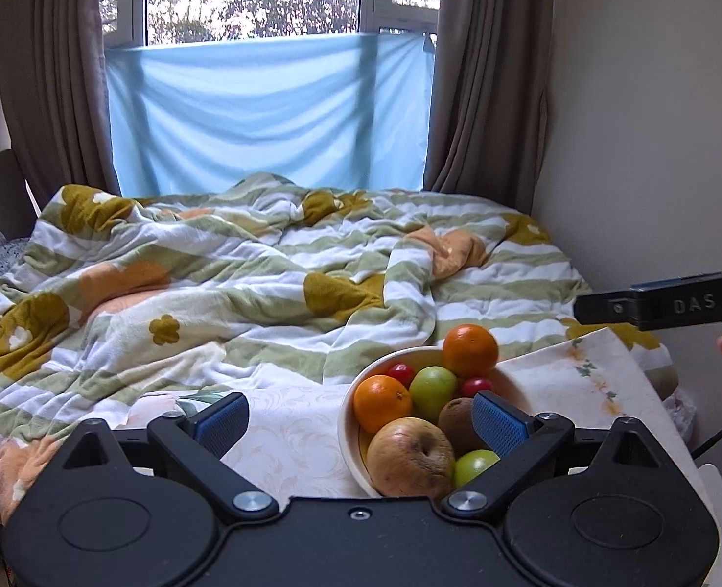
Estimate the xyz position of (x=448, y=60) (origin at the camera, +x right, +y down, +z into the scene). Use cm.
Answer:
(30.6, -83.2, 107.9)

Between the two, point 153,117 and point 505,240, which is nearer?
point 505,240

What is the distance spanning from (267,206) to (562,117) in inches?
42.03

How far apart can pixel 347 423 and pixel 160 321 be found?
0.510 meters

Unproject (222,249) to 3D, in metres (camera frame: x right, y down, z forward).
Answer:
(-0.338, -0.111, 0.847)

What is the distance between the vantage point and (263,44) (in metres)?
1.088

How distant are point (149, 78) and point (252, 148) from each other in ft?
1.771

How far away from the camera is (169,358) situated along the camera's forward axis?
616 mm

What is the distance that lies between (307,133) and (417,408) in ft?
4.177

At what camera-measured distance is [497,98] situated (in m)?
1.177

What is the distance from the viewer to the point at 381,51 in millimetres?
1177

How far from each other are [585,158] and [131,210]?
4.494 feet

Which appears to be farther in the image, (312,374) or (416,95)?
(416,95)

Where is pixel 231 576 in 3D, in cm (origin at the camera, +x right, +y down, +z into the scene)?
(-2.0, 4.2, 4.0)

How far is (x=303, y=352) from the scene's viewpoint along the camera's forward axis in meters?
0.657

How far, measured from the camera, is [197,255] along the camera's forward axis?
813 mm

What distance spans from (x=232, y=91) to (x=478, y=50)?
35.88 inches

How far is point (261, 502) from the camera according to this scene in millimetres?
59

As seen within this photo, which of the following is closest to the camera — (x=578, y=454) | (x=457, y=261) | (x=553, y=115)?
(x=578, y=454)

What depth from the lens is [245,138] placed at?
1294mm

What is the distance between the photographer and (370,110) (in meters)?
1.320

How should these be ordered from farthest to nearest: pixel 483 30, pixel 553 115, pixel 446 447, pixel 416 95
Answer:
pixel 416 95 > pixel 553 115 > pixel 483 30 > pixel 446 447

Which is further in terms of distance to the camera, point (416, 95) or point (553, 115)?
point (416, 95)
